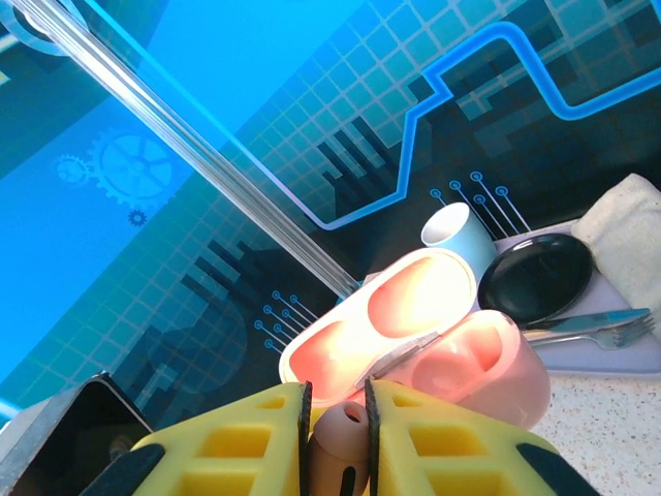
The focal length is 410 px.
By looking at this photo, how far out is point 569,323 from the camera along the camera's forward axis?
45.3cm

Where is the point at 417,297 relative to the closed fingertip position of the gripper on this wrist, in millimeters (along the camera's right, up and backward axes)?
(21, 23, -14)

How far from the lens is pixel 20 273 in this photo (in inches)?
22.97

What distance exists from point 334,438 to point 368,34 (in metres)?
0.53

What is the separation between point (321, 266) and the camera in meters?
0.90

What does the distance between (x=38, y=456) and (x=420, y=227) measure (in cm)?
67.6

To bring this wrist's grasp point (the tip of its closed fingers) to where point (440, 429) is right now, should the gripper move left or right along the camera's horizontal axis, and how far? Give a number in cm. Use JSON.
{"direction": "right", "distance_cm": 1.7}

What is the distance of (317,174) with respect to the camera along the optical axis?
0.73m

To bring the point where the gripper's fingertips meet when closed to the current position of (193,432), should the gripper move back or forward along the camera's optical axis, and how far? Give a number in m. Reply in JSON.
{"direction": "back", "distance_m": 0.026}

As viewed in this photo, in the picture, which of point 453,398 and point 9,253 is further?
point 9,253

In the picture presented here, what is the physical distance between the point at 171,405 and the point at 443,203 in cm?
55.6

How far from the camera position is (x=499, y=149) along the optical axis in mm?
546

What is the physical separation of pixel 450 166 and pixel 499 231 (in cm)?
14.2

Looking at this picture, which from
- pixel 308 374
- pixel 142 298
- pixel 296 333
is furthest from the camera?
pixel 296 333

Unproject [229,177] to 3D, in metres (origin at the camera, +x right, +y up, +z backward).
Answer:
(-0.205, 0.150, -0.810)

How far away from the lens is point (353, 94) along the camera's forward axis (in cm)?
57.8

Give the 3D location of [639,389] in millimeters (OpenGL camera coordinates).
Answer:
(286, -127, -371)

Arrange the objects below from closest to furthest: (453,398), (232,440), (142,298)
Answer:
(232,440) < (453,398) < (142,298)

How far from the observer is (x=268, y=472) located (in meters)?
0.06

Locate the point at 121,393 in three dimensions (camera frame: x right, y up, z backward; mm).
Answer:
(-59, -39, -112)

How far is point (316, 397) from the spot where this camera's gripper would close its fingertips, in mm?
24

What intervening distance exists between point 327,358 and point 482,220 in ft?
1.94

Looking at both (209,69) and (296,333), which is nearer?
(209,69)

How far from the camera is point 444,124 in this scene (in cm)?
55.3

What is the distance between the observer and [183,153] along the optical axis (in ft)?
2.54

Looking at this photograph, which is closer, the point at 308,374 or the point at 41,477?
the point at 41,477

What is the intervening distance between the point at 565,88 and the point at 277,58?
38.1 cm
